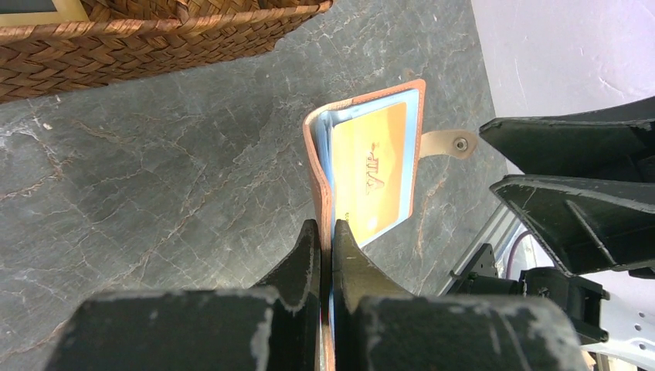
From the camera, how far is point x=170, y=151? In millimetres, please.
~212 mm.
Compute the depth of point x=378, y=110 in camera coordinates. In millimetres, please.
~177 mm.
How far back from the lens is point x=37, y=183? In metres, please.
~0.167 m.
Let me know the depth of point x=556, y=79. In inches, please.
~21.9 in.
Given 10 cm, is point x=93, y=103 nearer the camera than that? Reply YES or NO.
NO.
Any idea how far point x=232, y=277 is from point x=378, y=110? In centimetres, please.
~15.4 cm.
